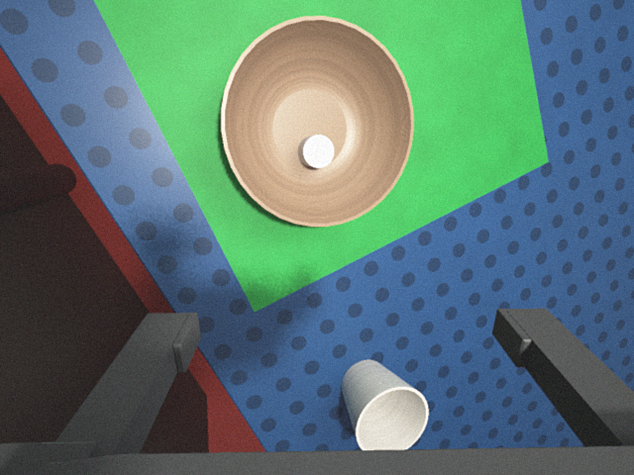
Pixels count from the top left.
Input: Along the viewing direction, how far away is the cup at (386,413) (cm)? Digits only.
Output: 46.2
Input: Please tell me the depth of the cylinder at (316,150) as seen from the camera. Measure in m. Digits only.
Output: 0.367
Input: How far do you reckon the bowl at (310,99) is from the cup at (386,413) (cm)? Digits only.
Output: 37.8
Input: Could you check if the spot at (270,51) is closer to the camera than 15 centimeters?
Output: no
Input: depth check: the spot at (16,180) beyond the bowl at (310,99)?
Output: yes
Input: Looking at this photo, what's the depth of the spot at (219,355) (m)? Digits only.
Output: 0.414
